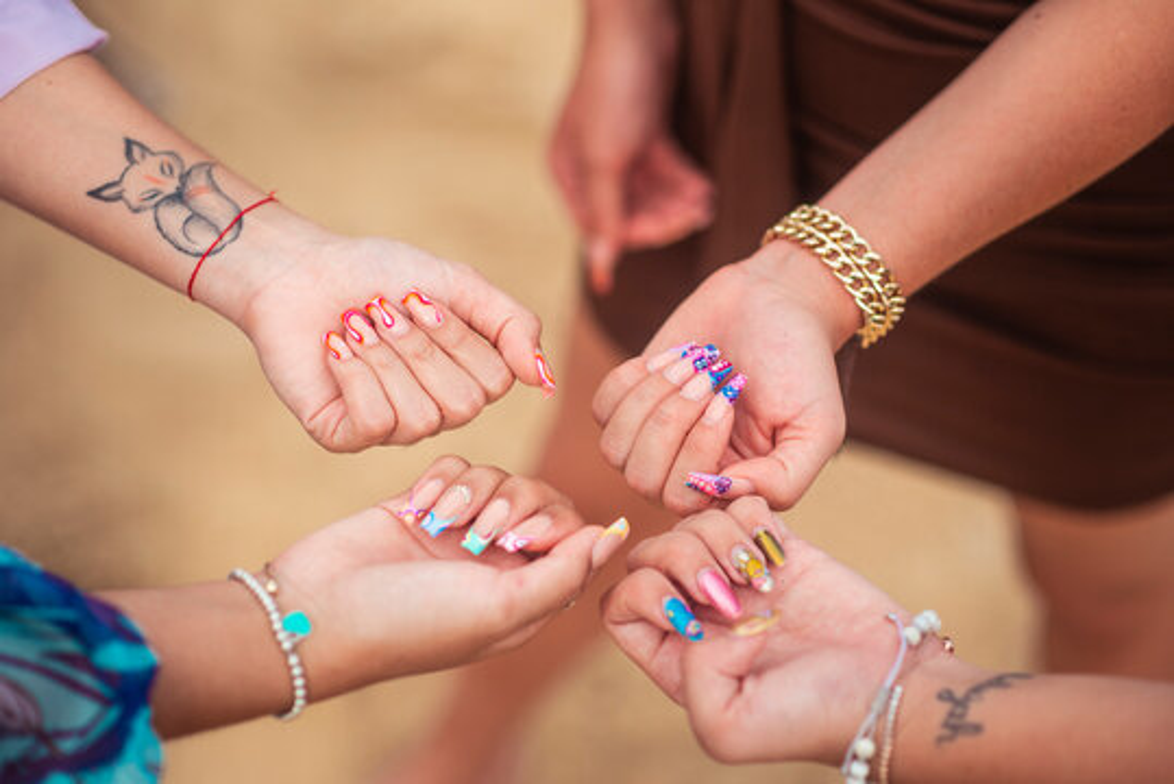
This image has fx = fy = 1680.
Operator: Looking at this photo, what's the depth of the beaded bracelet near [282, 634]? (in cm)
Robot: 60.8 centimeters
Operator: Looking at this photo, what's the depth of the red string bracelet near [223, 238]? (in cm)
Robot: 68.6 centimeters
Operator: Looking at this photo, what's the depth of the point at [920, 227]? (in cm)
Robot: 66.7 centimeters
Operator: Looking at this photo, what's the depth of the gold chain bracelet near [846, 264]? (in cm)
Robot: 67.2 centimeters
Operator: Looking at this photo, what's the depth of the point at [769, 66]? (in cm)
Robot: 75.1 centimeters
